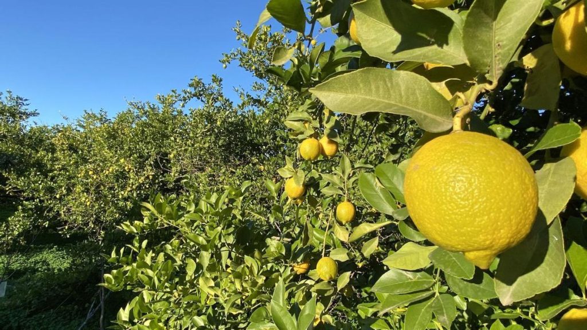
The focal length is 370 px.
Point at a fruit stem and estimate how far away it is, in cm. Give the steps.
Position in the image: (466, 107)
Edge pixels: (453, 130), (480, 85)
Size in pixels = √((480 - 453)² + (130 - 85)²) = 52 px
Actual size ≈ 3.1 cm
Depth = focal length · actual size / size in pixels = 370 · 3.1 / 52 = 22.1 cm
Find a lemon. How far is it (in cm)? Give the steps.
Position in the image: (470, 195)
Edge pixels: (413, 157), (528, 231)
Size in pixels = √((528 - 413)² + (231 - 157)²) = 137 px
Actual size ≈ 7.1 cm
Depth = focal length · actual size / size in pixels = 370 · 7.1 / 137 = 19.2 cm
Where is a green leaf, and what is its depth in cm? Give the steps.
Position in the image: (387, 95)
Edge pixels: (311, 89), (452, 109)
Size in pixels = √((452 - 311)² + (109 - 89)²) = 142 px
Actual size ≈ 8.1 cm
Depth = focal length · actual size / size in pixels = 370 · 8.1 / 142 = 21.1 cm
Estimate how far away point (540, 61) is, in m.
0.258
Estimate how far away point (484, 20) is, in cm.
19.4
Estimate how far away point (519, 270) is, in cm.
22.5
